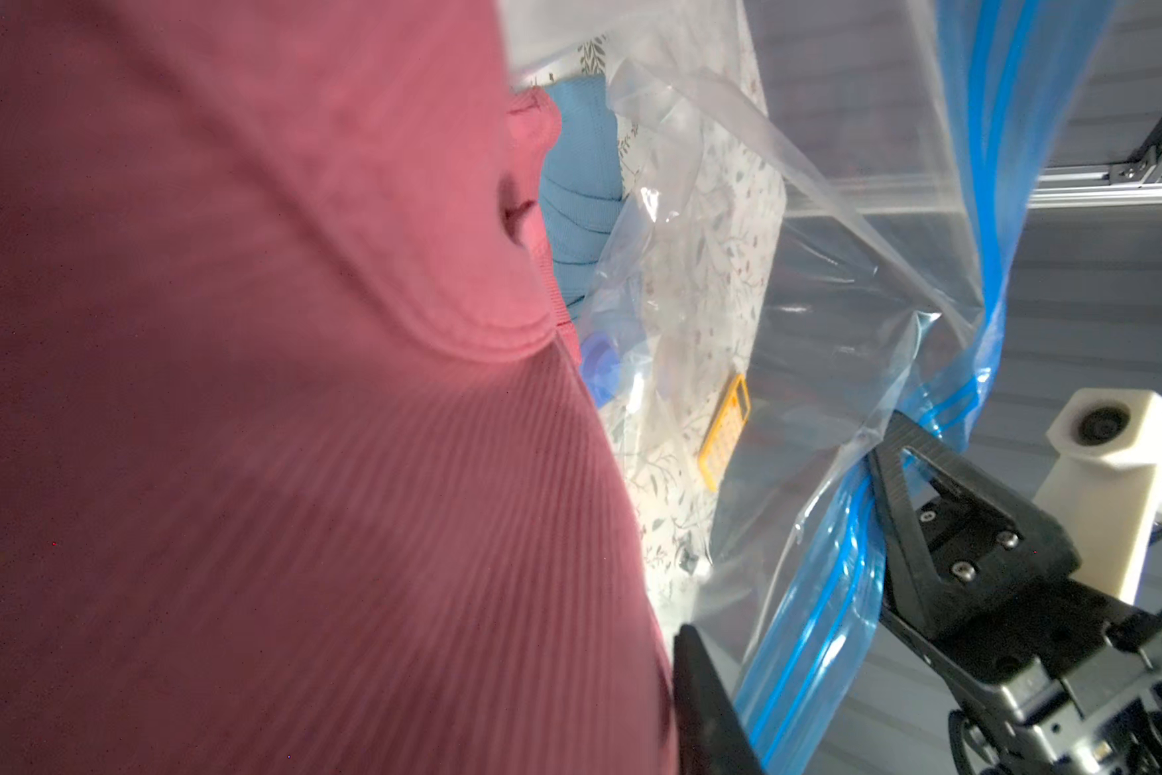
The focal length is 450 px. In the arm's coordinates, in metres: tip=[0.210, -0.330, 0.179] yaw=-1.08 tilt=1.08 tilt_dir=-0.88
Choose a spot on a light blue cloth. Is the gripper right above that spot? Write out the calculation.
Light blue cloth: at (581, 183)
Where the gripper would land: (272, 480)
Error right in the picture ≈ 0.191 m
Error up in the picture ≈ 0.116 m
Picture right, in the arm's axes = (cos(yaw), sin(yaw)) = (cos(-1.08), sin(-1.08)) = (0.471, -0.882)
Picture up, in the arm's axes = (-sin(yaw), cos(yaw)) = (0.882, 0.471)
Move = error right · picture right + error up · picture up = 0.191 · (0.471, -0.882) + 0.116 · (0.882, 0.471) = (0.192, -0.114) m
Goal = tip + move = (0.210, -0.330) + (0.192, -0.114) = (0.402, -0.444) m
Distance to move = √(0.192² + (-0.114)²) = 0.223 m
Lined up (within 0.02 m)? 0.223 ≥ 0.02, so no
